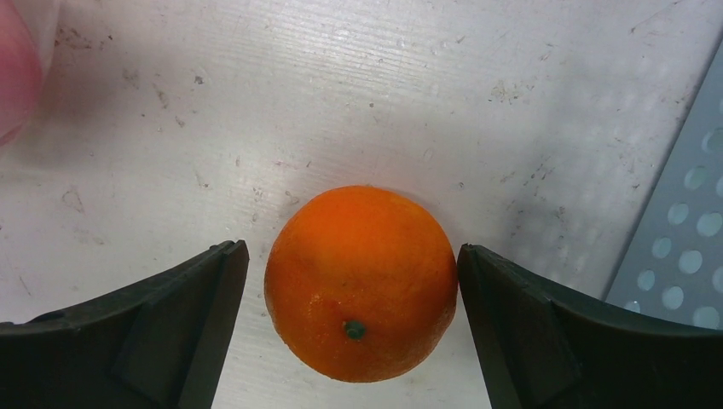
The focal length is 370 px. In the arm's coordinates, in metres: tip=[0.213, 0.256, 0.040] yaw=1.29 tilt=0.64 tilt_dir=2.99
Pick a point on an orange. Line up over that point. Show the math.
Orange: pixel (361, 281)
Where the gripper would land: (351, 249)
Error right in the picture ≈ 0.006 m
Error up in the picture ≈ -0.004 m
Picture right, in the arm's axes = (cos(yaw), sin(yaw)) = (cos(1.29), sin(1.29)) = (0.277, 0.961)
Picture up, in the arm's axes = (-sin(yaw), cos(yaw)) = (-0.961, 0.277)
Move = error right × picture right + error up × picture up = 0.006 × (0.277, 0.961) + (-0.004) × (-0.961, 0.277) = (0.006, 0.005) m
Goal = tip + move = (0.213, 0.256) + (0.006, 0.005) = (0.219, 0.261) m
Length of the move = √(0.006² + 0.005²) = 0.008 m
Lined up already (within 0.02 m)? 0.008 < 0.02, so yes
